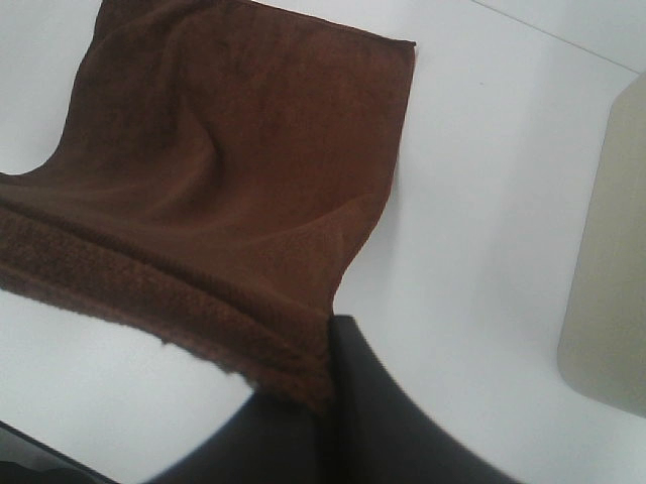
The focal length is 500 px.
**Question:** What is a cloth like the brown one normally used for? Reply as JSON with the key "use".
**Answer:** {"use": "wiping or drying things"}

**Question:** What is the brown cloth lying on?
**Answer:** a white surface

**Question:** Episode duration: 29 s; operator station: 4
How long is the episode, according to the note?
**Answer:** 29 s

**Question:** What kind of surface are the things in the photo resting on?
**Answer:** They are resting on a smooth, plain white surface.

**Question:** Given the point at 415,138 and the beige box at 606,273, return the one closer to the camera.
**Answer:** beige box at 606,273

